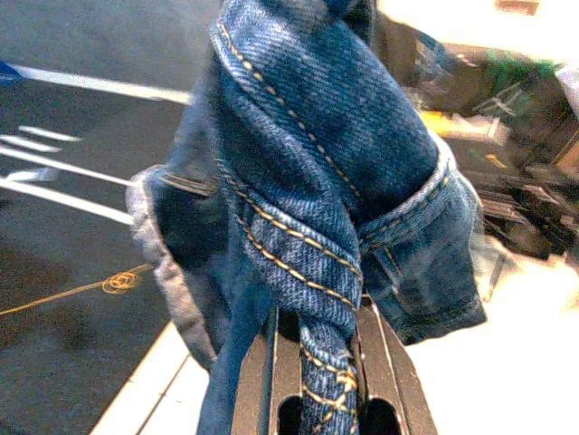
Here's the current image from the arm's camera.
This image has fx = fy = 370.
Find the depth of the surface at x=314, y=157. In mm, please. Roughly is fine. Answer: 88 millimetres
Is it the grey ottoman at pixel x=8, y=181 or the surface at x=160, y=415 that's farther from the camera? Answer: This photo doesn't show any grey ottoman.
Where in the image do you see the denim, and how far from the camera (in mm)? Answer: x=298, y=181, 76 millimetres
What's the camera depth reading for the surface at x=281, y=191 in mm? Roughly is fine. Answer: 77 millimetres
